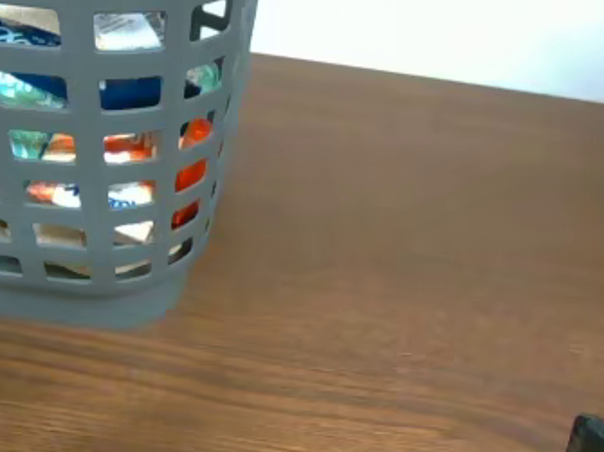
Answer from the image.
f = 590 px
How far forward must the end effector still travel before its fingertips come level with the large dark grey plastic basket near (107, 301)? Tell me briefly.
About 17.4 cm, forward only.
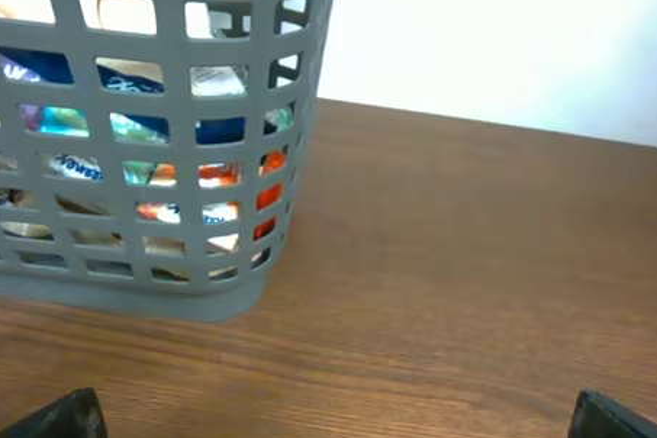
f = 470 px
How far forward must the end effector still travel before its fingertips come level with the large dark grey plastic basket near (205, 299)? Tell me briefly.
About 17.5 cm, forward only.
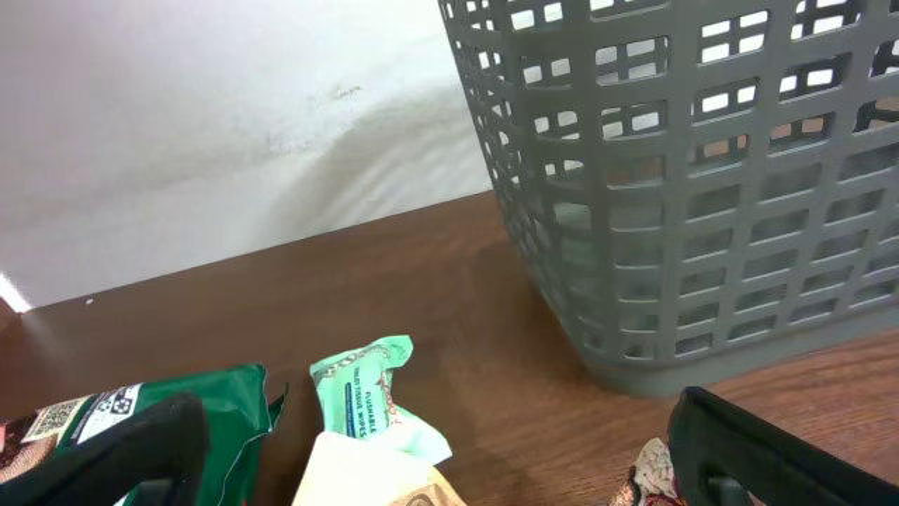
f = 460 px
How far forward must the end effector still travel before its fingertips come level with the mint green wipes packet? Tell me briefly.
About 16.7 cm, forward only.
